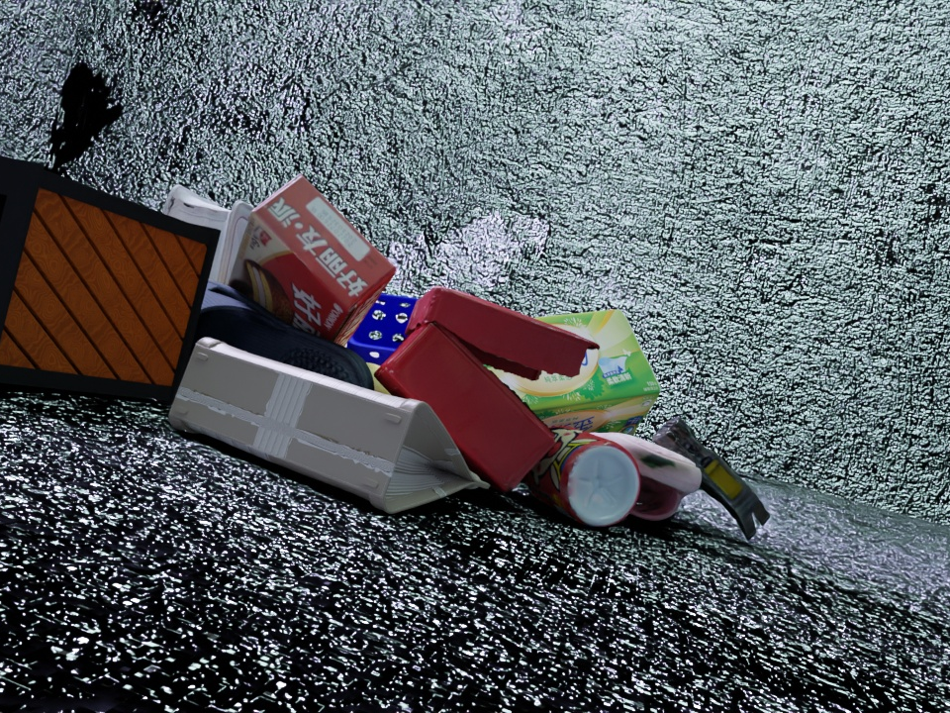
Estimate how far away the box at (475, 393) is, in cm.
67.1
